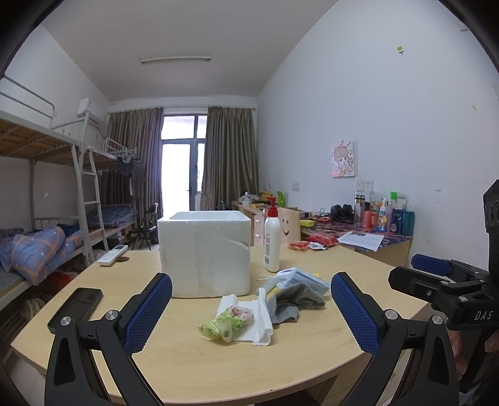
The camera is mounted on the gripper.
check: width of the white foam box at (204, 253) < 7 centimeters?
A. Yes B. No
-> B
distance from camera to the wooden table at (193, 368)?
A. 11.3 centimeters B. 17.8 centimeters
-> B
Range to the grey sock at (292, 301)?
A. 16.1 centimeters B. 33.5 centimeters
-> B
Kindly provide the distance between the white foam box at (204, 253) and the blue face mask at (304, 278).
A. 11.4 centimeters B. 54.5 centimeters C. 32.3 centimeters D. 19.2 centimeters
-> D
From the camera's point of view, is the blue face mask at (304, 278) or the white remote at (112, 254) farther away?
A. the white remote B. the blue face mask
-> A
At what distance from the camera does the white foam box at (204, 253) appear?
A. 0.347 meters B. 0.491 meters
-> A
